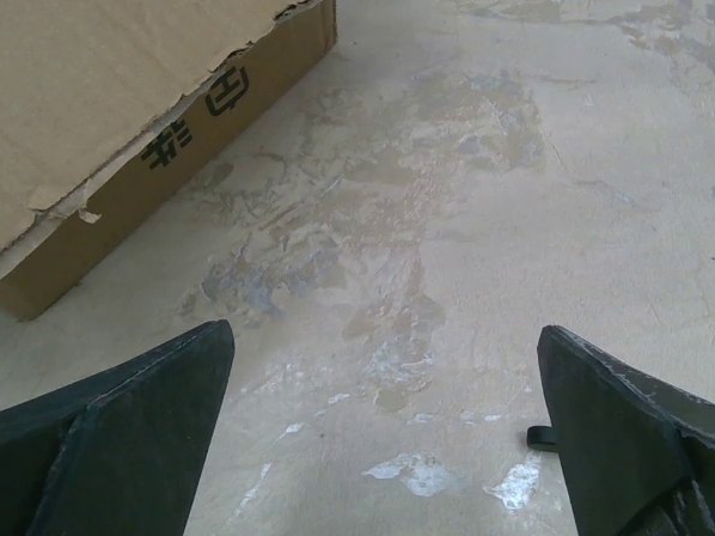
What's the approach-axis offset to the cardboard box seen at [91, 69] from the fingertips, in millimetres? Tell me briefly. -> Close to 66 mm.
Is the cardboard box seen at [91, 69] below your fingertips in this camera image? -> No.
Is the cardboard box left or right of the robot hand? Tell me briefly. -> Left.
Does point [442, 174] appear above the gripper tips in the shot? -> Yes.
